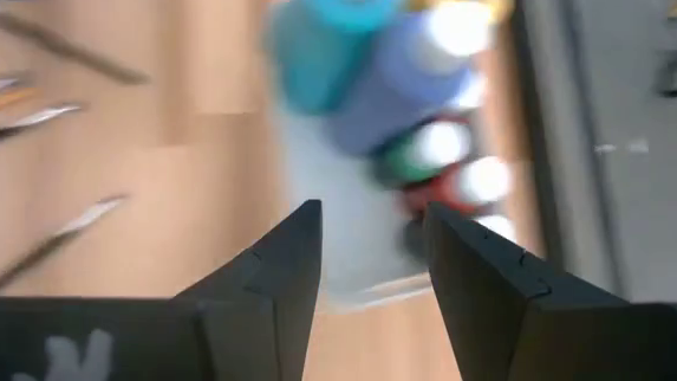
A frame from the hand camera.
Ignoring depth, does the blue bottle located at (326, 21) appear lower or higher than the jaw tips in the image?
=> In the image, the blue bottle located at (326, 21) appears higher than the jaw tips.
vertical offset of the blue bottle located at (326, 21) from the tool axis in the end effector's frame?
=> Go 5.8 cm up.
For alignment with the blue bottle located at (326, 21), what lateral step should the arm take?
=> From here, 1.9 cm to the left.
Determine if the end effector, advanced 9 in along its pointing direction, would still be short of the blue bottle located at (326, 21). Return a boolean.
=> false
